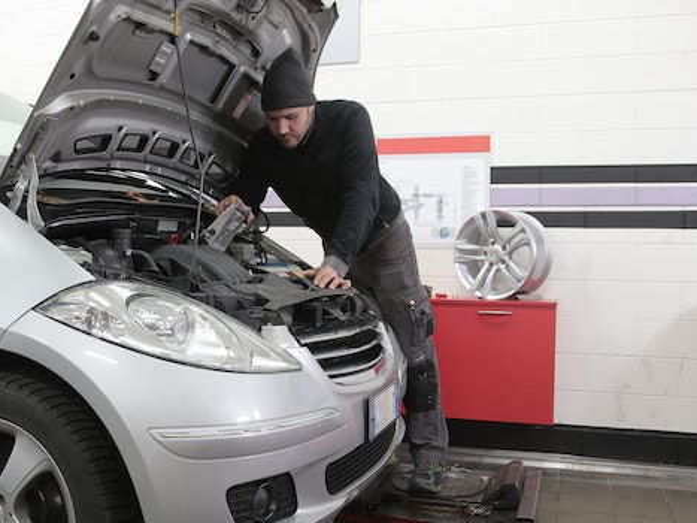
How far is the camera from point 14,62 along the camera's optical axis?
4.12 meters

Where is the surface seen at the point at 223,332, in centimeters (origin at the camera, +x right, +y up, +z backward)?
(-24, -14, -146)

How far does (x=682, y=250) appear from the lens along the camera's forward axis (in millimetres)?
3339

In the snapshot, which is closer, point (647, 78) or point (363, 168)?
point (363, 168)

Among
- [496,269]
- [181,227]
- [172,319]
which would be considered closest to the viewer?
[172,319]

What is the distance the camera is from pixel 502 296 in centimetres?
329

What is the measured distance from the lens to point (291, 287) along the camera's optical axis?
2004mm

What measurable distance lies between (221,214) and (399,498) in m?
1.03

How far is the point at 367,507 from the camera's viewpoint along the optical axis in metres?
2.25

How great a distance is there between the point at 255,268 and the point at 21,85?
262 cm

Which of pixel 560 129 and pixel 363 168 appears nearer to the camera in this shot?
pixel 363 168

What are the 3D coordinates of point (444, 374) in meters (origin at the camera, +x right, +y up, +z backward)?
(0.41, -0.49, -3.32)

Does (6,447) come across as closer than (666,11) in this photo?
Yes

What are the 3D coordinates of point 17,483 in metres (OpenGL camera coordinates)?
(-0.60, -0.40, -1.33)

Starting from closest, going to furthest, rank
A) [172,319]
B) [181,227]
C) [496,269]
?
[172,319], [181,227], [496,269]

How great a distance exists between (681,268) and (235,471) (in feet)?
8.51

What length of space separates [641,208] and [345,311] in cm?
187

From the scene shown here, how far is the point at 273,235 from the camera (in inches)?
155

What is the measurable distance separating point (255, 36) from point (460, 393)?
1.82 meters

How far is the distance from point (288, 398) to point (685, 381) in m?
2.46

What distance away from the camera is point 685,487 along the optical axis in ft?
10.2

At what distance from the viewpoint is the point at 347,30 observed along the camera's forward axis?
145 inches

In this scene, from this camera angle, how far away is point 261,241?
260cm
